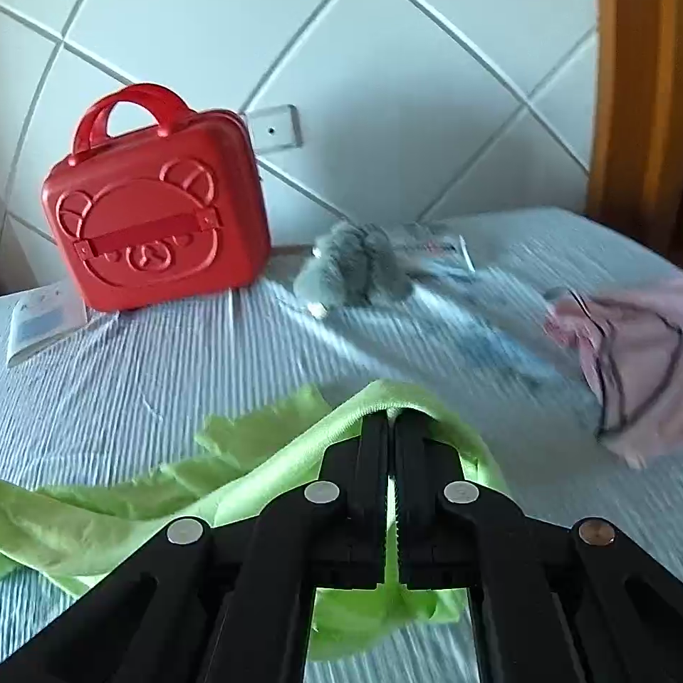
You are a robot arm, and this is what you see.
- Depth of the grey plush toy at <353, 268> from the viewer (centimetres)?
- Its depth is about 51.3cm.
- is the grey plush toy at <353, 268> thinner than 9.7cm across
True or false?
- false
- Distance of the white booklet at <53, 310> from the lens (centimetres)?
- It's about 56.6cm away.
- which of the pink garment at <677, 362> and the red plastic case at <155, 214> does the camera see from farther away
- the red plastic case
